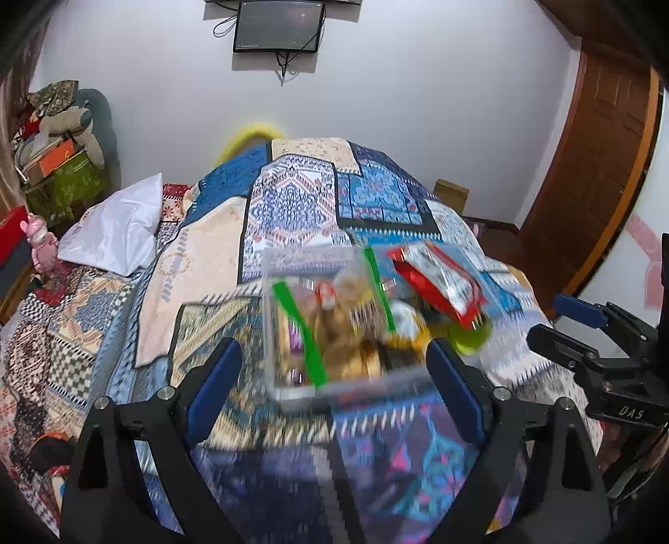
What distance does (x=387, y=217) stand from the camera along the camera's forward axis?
1.687 feet

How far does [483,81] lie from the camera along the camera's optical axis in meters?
1.03

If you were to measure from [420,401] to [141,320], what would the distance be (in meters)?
0.37

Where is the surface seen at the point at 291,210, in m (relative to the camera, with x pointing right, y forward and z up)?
(-0.081, 0.463, 0.111)

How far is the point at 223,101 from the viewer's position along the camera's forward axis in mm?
993

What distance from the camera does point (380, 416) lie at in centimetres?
21.6

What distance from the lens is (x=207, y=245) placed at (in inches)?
14.23

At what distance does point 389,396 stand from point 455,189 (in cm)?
128.8

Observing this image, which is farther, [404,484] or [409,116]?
[409,116]

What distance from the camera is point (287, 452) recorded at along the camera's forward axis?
17.9 centimetres

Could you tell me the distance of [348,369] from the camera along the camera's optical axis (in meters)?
0.19

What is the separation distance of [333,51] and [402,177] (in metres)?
0.88

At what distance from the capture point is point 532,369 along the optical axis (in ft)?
0.83

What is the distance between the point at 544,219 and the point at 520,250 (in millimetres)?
347

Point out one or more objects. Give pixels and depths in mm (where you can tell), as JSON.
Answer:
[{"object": "wooden door", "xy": [593, 167]}, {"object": "clear plastic bin", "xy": [292, 389]}, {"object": "bed", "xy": [208, 268], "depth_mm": 336}, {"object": "white pillow", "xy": [112, 230]}]

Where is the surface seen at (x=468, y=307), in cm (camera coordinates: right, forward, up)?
(12.4, 21.5, -3.5)

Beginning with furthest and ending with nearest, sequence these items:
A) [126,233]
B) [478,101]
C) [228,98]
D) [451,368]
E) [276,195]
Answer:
[478,101] → [228,98] → [126,233] → [276,195] → [451,368]

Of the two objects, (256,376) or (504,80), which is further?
(504,80)
